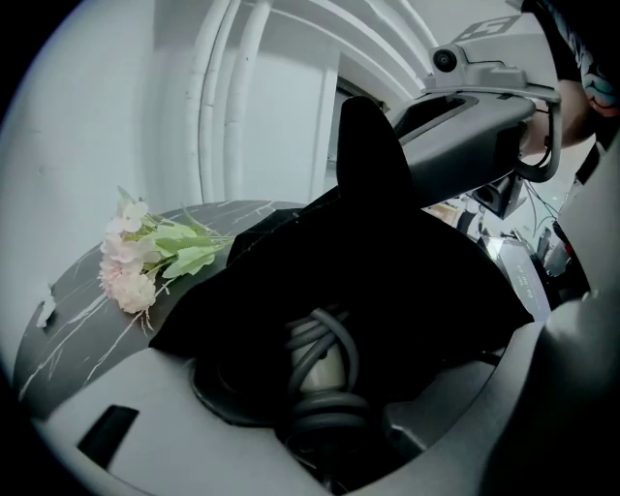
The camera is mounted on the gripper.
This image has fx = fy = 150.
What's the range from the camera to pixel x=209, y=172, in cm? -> 51.5
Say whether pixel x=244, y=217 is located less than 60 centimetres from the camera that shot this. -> yes
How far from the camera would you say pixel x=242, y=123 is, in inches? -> 18.8
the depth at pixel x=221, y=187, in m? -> 0.578
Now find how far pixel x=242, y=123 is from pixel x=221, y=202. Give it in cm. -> 38.4
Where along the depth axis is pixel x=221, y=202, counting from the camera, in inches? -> 16.8
